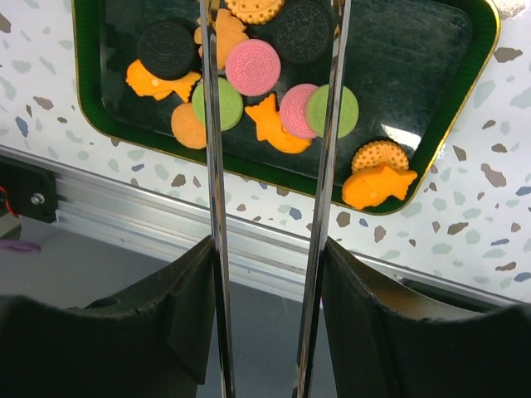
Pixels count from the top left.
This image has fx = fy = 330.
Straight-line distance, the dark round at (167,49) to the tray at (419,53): 20 cm.
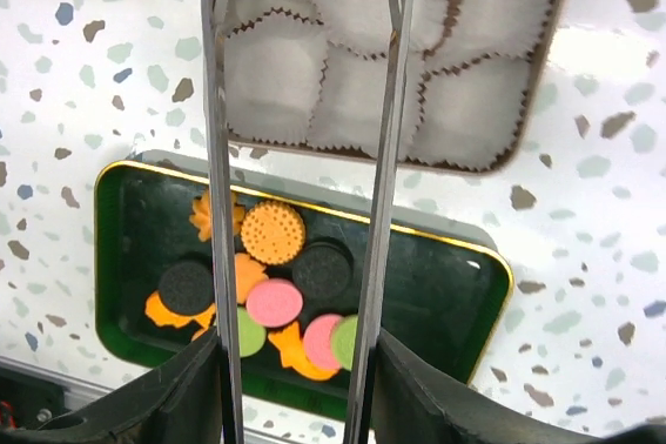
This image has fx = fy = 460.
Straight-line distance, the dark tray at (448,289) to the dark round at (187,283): 20 cm.
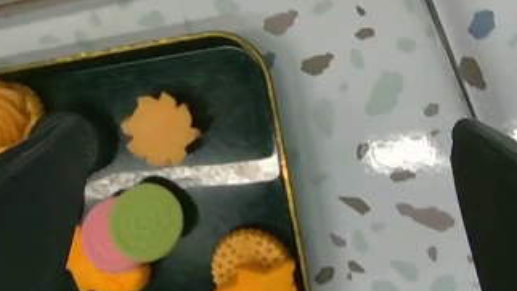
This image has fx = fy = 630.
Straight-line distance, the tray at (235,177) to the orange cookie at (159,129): 5 cm.
